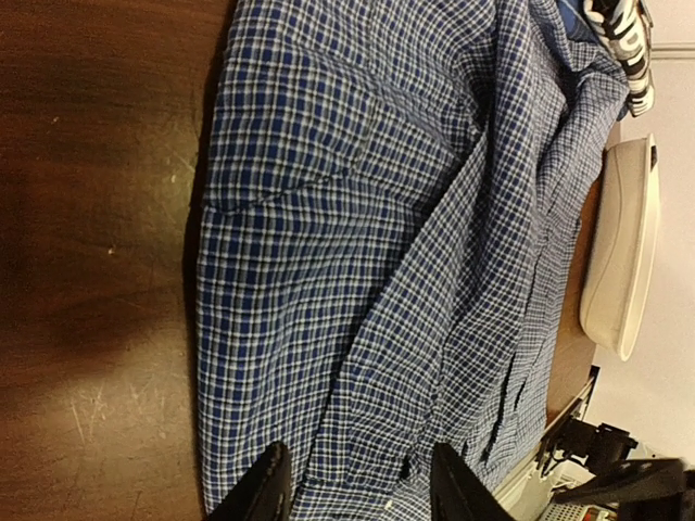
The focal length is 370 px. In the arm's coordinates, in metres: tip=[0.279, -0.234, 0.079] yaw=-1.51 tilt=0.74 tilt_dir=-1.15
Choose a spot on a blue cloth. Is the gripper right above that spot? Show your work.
Blue cloth: at (406, 147)
Spot straight below the gripper: (265, 386)
Offset right in the image ≈ 0.074 m
Offset up in the image ≈ 0.097 m
Image right, in the arm's axes = (cos(yaw), sin(yaw)) = (cos(-1.51), sin(-1.51)) = (0.061, -0.998)
Image up, in the arm's axes = (-sin(yaw), cos(yaw)) = (0.998, 0.061)
Move = offset right × image right + offset up × image up = 0.074 × (0.061, -0.998) + 0.097 × (0.998, 0.061) = (0.101, -0.068) m
New position = tip + move = (0.279, -0.234) + (0.101, -0.068) = (0.380, -0.302) m
Distance to move = √(0.101² + (-0.068)²) = 0.122 m
Lined up (within 0.02 m)? 0.122 ≥ 0.02, so no
